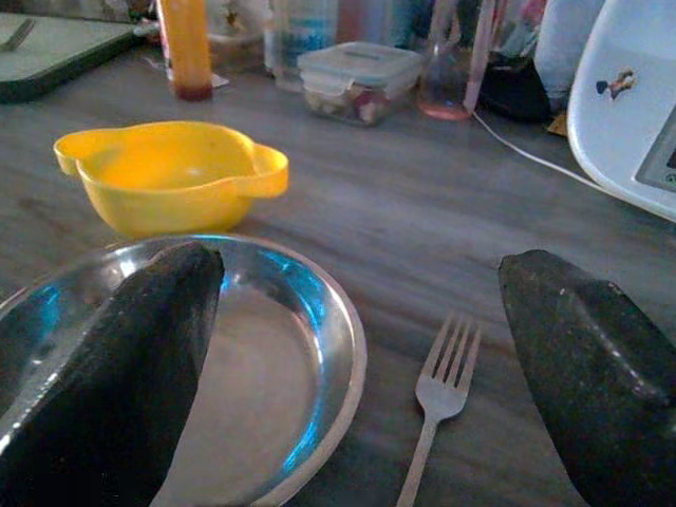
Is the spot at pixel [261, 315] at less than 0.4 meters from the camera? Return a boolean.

True

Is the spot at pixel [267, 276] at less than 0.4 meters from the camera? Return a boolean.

True

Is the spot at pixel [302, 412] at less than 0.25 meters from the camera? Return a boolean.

True

